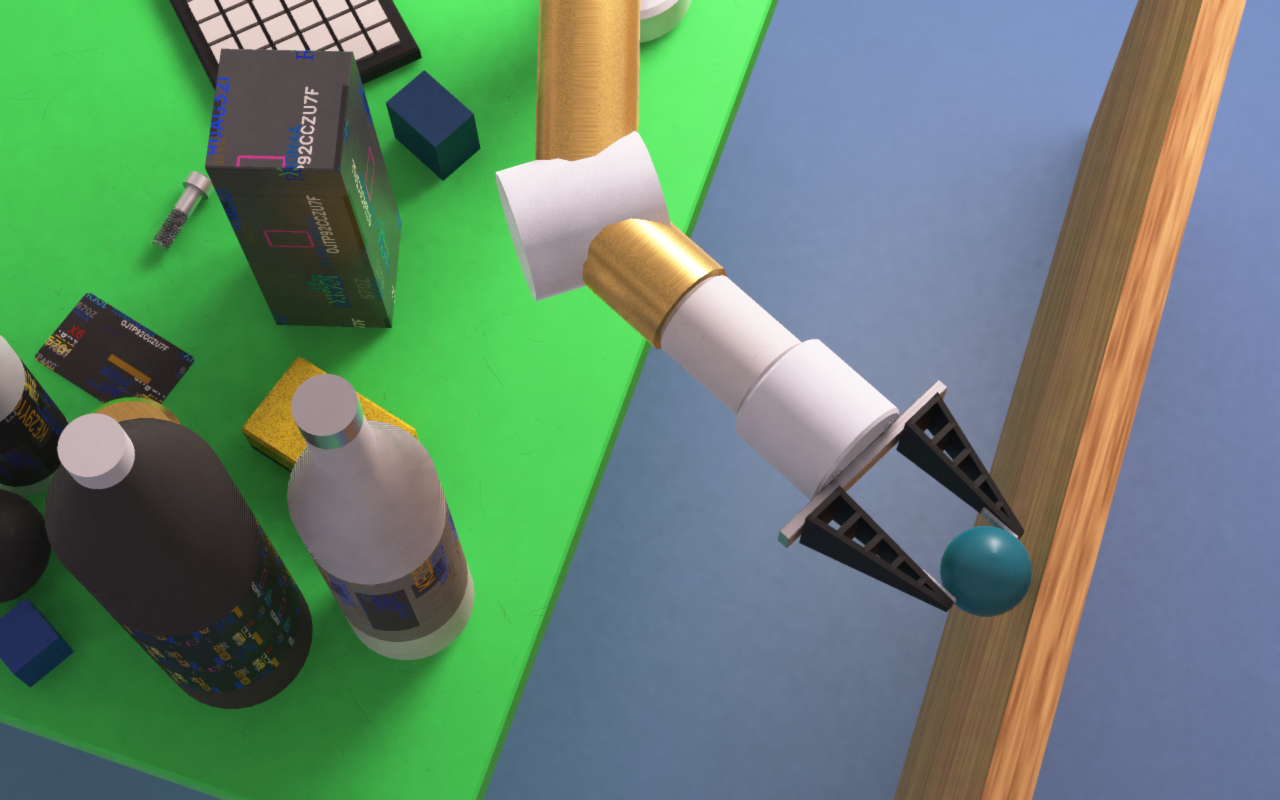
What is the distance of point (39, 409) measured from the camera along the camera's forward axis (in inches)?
45.13

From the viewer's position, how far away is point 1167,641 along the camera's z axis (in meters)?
1.809

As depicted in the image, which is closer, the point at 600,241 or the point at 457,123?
the point at 600,241

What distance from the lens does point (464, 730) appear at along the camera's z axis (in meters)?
1.147

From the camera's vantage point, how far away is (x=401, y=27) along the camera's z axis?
1309mm

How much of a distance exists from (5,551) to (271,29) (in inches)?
15.33

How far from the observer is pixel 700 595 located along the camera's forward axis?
1835mm

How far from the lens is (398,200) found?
1.277 metres

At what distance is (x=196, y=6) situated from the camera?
1.315m

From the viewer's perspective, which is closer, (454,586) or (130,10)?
(454,586)

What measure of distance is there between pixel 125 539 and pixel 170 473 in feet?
0.118

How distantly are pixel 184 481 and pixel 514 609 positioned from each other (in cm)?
29.2

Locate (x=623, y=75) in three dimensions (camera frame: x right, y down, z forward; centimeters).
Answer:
(-0.8, -15.4, 94.9)

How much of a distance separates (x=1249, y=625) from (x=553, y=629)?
0.629m

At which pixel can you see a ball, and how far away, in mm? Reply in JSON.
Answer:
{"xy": [986, 571], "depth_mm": 862}

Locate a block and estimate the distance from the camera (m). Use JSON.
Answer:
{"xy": [30, 643], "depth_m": 1.139}

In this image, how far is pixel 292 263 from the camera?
116.3cm

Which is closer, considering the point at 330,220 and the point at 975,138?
the point at 330,220

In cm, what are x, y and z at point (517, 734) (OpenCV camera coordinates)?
(-10.9, 29.8, 179.0)
